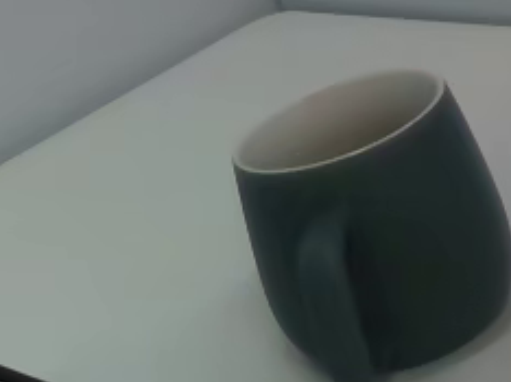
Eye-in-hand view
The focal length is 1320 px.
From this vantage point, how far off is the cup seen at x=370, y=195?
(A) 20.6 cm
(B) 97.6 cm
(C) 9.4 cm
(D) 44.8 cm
D
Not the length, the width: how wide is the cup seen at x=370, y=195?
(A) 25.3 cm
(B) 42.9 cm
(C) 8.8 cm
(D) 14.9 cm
C
